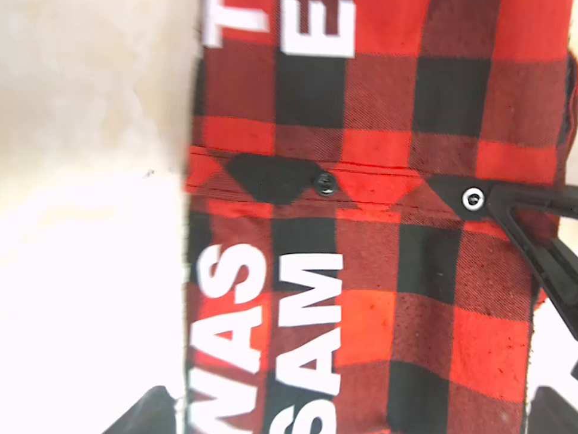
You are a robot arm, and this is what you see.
If a waterline drawn on the image rose steadily from its bottom edge, which of the flannel or the dark button at pixel (x=324, y=182) would it reach last?
Answer: the flannel
For the quickest grab of the flannel, should the gripper parked at the left or right edge of the picture be used?
Answer: right
